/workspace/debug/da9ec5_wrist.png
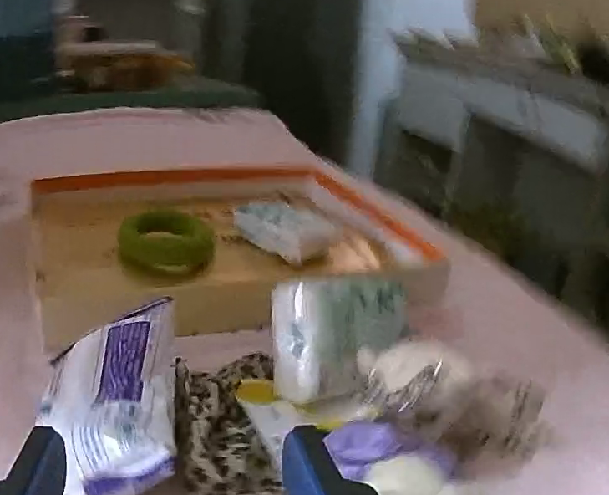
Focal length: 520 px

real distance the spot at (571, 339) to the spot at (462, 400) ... 24.8 centimeters
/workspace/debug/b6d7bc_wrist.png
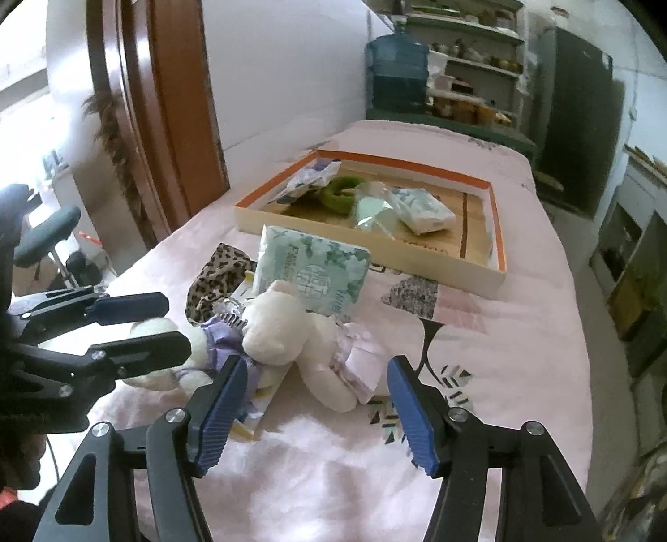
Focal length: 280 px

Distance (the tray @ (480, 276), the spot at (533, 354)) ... 8.7 centimeters
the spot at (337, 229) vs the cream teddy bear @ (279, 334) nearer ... the cream teddy bear @ (279, 334)
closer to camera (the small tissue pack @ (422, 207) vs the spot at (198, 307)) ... the spot at (198, 307)
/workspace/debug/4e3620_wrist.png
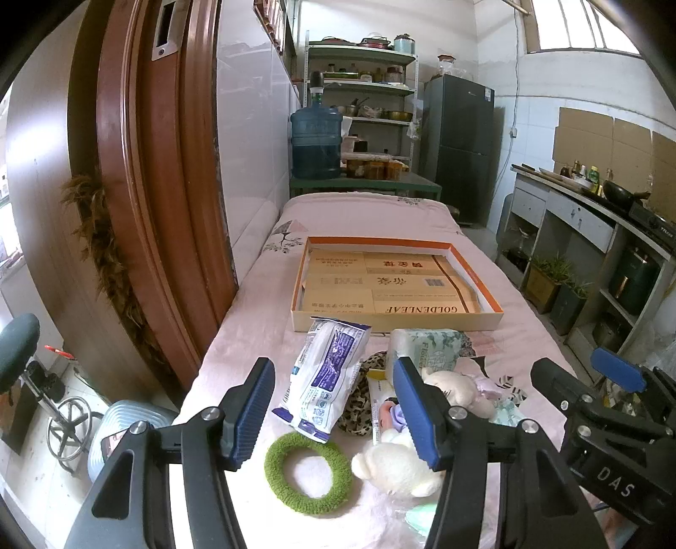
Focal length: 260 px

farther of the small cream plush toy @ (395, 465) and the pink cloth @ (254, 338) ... the pink cloth
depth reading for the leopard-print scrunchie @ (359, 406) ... 21.9 centimeters
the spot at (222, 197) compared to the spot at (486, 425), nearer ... the spot at (486, 425)
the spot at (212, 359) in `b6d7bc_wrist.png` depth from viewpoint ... 14.2 centimeters
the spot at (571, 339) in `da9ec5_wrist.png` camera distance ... 37.9 centimeters
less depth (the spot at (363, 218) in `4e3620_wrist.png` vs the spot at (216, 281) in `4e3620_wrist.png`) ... the spot at (216, 281) in `4e3620_wrist.png`
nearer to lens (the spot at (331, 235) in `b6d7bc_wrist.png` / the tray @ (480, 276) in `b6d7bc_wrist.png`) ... the tray @ (480, 276) in `b6d7bc_wrist.png`
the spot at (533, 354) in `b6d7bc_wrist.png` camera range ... 18.7 centimeters
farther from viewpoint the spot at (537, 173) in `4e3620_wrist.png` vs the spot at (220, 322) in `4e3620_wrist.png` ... the spot at (537, 173) in `4e3620_wrist.png`
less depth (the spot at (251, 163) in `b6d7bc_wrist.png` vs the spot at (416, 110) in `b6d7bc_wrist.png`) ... the spot at (251, 163) in `b6d7bc_wrist.png`
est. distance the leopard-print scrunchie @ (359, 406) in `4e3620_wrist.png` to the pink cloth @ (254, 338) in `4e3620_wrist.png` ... 16.7 centimeters
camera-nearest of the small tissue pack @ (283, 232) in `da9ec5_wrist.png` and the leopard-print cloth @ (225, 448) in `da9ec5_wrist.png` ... the leopard-print cloth
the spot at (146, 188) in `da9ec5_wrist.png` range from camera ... 47.9 centimeters
